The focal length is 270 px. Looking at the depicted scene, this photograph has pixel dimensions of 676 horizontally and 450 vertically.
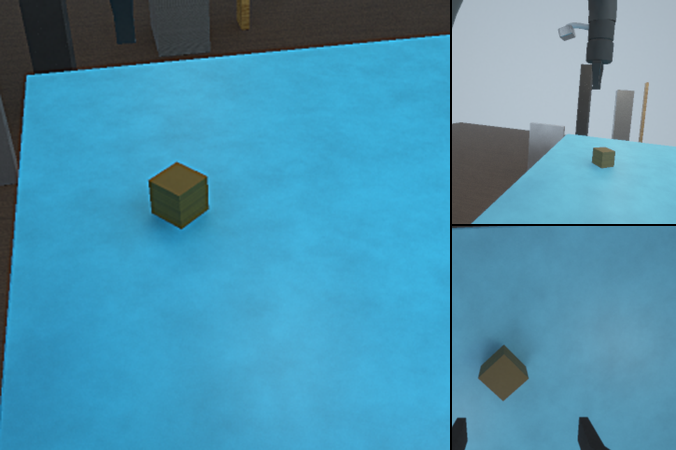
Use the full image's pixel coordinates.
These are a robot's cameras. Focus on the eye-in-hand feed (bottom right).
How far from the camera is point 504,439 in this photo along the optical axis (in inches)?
14.54

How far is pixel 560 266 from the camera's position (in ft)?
1.076

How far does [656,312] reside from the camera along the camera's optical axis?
370 millimetres

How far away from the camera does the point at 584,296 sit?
1.128 feet

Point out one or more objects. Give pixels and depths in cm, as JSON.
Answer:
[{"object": "cube", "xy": [503, 373], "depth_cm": 30.2}]

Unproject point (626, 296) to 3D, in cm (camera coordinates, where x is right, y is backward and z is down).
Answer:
(7.7, -35.6, -5.2)

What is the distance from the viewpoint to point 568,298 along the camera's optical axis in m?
0.340

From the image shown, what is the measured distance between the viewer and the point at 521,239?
31.1 centimetres

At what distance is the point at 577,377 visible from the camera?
37.0 cm

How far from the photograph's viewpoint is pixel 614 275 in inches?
13.62
